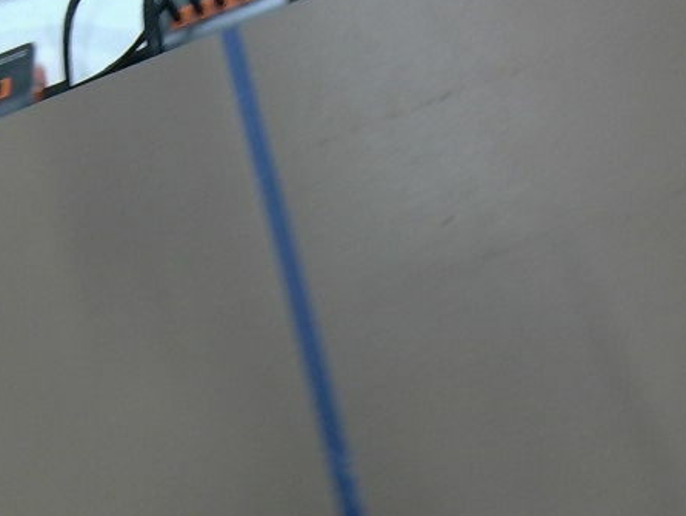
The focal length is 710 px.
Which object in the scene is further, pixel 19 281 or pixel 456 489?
pixel 19 281

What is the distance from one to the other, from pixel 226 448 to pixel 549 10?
0.256 metres

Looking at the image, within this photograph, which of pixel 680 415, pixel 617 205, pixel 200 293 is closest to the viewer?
pixel 680 415

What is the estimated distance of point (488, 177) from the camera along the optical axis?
1.085 ft

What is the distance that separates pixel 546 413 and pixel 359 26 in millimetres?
207

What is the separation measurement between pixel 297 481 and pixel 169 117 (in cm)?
19.1

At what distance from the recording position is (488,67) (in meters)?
0.345

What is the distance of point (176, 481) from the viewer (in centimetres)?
31.7

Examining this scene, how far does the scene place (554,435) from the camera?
0.298m

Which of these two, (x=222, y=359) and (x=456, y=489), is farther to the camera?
(x=222, y=359)

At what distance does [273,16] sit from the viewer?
0.372 metres

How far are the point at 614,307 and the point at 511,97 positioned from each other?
0.108 m

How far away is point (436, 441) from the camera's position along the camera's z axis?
0.999ft

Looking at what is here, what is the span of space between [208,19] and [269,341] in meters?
0.207

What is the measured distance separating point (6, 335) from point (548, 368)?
258mm

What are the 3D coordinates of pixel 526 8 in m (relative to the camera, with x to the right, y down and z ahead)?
(0.089, -0.120, 0.349)

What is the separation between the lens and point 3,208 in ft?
1.206

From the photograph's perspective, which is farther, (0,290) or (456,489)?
(0,290)

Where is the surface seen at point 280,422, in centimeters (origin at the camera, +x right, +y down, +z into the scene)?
(-2.8, 7.4, 31.7)

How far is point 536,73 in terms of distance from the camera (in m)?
0.340

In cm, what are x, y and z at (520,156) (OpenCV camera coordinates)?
(8.2, -4.7, 33.1)

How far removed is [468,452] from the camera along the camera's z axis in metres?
0.301

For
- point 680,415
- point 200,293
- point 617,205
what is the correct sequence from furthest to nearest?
point 200,293 > point 617,205 > point 680,415
